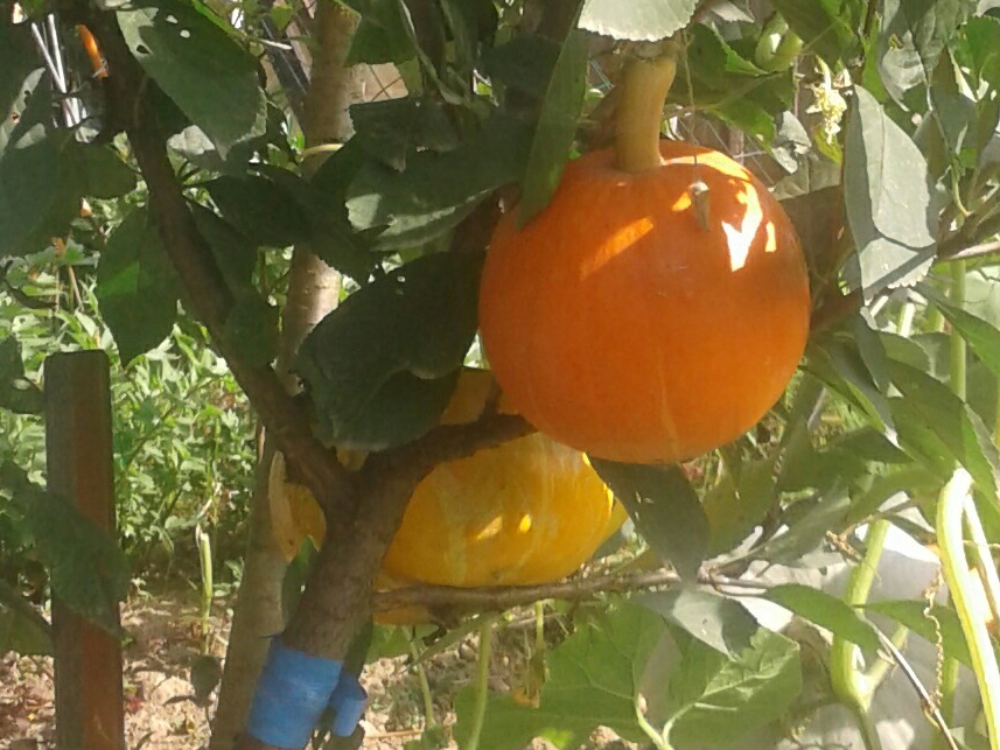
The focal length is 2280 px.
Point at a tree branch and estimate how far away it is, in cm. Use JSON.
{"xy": [207, 273], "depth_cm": 128.2}
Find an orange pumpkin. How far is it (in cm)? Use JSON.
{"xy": [647, 298], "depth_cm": 109.0}
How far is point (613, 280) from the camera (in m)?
1.091
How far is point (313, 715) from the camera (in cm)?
133.7
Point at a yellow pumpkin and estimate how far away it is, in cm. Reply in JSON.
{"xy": [476, 512], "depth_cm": 135.8}
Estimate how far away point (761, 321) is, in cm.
112.3
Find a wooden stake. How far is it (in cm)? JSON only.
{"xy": [109, 748], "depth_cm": 154.6}
